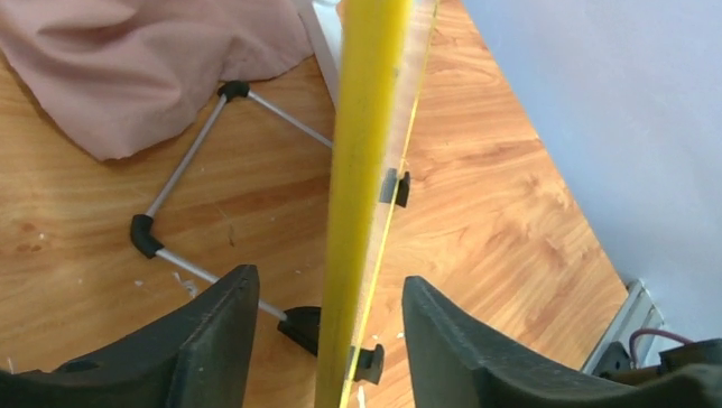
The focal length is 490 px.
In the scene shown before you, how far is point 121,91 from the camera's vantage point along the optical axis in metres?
0.252

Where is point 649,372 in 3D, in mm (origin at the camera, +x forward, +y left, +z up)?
(490, -287, -168)

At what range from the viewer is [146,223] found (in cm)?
25.9

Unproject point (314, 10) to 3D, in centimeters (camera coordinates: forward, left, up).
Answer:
(43.8, 4.2, 17.3)

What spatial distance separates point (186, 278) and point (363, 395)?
5.45 inches

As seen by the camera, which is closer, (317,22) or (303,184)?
(303,184)

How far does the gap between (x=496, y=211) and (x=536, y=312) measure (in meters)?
0.116

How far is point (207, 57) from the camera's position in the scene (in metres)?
0.311

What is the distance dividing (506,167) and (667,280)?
0.349 meters

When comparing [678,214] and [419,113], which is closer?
[419,113]

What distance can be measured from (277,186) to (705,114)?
63.5cm

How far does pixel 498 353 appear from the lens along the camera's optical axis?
86 millimetres

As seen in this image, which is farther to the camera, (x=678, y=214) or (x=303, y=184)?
(x=678, y=214)

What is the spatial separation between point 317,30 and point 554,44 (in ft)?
1.617

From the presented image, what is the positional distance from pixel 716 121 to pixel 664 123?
5.9 centimetres

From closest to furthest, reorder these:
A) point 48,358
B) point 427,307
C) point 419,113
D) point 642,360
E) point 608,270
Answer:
point 427,307
point 48,358
point 419,113
point 642,360
point 608,270

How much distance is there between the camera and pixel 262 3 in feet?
1.277

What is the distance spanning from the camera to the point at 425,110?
54.2 cm

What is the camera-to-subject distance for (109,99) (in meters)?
0.248

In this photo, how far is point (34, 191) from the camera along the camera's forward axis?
23.1 cm

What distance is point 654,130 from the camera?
2.370 ft

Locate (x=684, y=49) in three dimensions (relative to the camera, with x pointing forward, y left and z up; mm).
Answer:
(685, -437, 208)

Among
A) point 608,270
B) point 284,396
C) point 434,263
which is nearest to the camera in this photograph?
point 284,396
